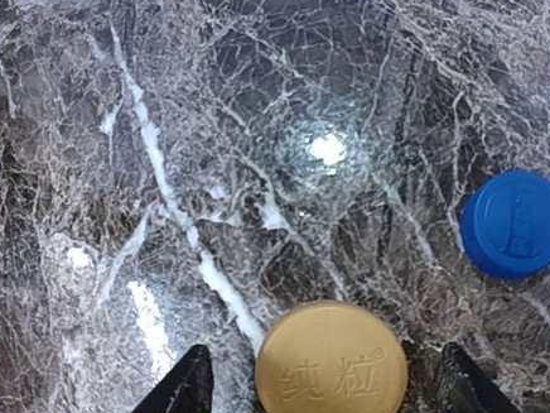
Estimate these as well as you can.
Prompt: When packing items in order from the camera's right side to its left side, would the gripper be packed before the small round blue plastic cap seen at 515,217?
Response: no

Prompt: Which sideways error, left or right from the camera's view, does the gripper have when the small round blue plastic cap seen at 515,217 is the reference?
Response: left

